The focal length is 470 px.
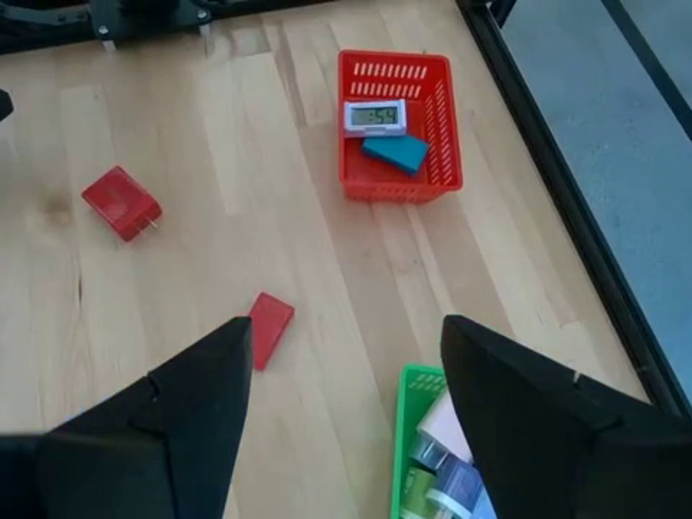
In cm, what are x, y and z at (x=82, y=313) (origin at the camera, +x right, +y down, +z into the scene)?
(-23.8, 4.9, 40.5)

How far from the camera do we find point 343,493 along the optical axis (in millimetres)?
390

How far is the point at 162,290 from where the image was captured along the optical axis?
42.2cm

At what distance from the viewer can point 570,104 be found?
5.533 feet

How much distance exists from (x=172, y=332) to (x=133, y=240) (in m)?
0.099

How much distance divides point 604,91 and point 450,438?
1.761 metres

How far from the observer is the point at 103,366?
0.393 meters

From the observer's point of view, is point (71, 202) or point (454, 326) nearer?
point (454, 326)

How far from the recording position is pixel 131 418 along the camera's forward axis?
0.059 m

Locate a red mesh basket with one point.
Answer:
(434, 118)

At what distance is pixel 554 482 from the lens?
0.069 metres

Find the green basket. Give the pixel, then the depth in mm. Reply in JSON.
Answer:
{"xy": [440, 447], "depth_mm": 367}

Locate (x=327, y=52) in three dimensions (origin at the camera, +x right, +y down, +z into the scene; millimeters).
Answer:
(-22, -239, 538)

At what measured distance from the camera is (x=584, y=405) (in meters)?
0.067

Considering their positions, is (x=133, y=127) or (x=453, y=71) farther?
(x=453, y=71)

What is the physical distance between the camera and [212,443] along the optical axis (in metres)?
0.074

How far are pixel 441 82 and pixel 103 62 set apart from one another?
1.205ft

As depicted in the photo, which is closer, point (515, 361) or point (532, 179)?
point (515, 361)

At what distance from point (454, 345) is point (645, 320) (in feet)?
1.480
